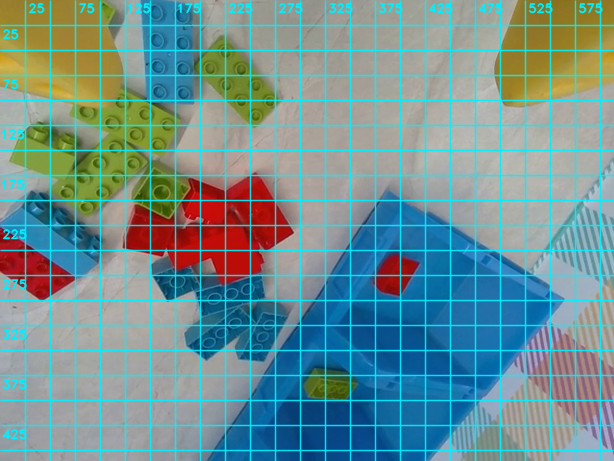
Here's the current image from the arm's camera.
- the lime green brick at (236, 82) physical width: 31 mm
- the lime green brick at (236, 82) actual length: 64 mm
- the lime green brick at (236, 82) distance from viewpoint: 284 mm
